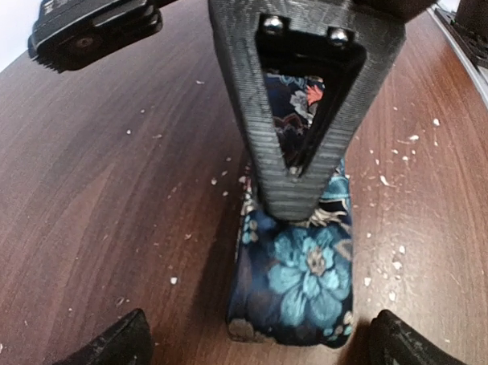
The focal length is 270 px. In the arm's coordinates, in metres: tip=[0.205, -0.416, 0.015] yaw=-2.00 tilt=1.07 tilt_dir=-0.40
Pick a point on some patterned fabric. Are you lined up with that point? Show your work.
Patterned fabric: at (292, 298)
Where the gripper would land if it went straight down: (261, 329)
Offset right in the image: about 0.010 m
Offset up in the image: about 0.007 m
Image right, in the arm's axes = (cos(yaw), sin(yaw)) = (cos(-2.00), sin(-2.00)) = (-0.416, -0.909)
Image up, in the arm's axes = (-sin(yaw), cos(yaw)) = (0.909, -0.416)
Move = offset right * image right + offset up * image up = 0.010 * (-0.416, -0.909) + 0.007 * (0.909, -0.416) = (0.002, -0.012) m
Target = tip + move = (0.205, -0.416) + (0.002, -0.012) = (0.207, -0.428) m
Length of the move = sqrt(0.002^2 + (-0.012)^2) = 0.012 m
Lined up (within 0.02 m)? 0.012 < 0.02, so yes
